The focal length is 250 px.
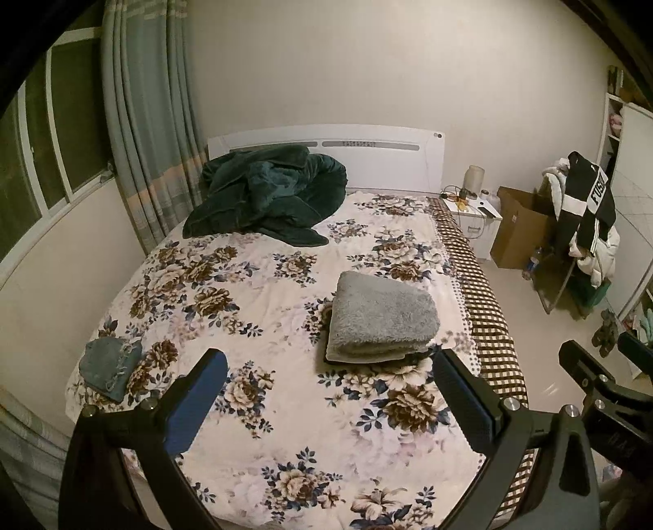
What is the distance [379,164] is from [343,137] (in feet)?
0.869

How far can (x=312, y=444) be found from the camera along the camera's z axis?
1.416 ft

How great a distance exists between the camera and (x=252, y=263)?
2.900 feet

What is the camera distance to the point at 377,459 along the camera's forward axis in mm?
402

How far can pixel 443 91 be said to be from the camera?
101.7 centimetres

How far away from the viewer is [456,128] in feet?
3.784

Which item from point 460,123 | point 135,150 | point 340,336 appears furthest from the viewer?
point 460,123

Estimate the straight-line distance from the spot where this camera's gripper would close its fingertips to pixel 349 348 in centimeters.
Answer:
38.8

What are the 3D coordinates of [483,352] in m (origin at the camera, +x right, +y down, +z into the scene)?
(0.419, 0.207, 0.562)

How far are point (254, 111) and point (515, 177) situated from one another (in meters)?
1.759

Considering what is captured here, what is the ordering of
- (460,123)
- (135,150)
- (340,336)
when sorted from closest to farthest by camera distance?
(340,336) < (135,150) < (460,123)

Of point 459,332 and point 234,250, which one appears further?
point 234,250

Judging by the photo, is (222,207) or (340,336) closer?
(340,336)

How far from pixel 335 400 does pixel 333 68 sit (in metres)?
1.508

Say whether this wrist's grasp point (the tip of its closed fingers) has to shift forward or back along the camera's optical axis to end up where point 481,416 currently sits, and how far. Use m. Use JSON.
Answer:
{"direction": "back", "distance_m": 0.057}

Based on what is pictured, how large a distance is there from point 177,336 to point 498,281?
5.524 ft

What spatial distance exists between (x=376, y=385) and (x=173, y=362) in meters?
0.542

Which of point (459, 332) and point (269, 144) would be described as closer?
point (459, 332)

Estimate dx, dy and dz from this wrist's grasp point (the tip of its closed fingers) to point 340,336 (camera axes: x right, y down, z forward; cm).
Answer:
(2.4, 8.6, 35.3)

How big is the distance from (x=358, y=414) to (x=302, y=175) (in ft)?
3.418

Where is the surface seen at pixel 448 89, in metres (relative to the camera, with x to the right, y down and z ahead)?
(0.679, -1.055, 1.001)

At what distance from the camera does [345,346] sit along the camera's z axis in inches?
19.39

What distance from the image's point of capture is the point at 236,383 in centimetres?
54.0

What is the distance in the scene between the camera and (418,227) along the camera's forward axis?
1058mm

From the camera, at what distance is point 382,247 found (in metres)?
0.950

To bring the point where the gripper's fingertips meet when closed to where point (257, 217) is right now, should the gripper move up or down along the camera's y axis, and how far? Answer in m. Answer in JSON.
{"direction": "up", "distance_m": 0.274}

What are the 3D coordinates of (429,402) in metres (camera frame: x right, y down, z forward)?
(0.228, 0.287, 0.481)
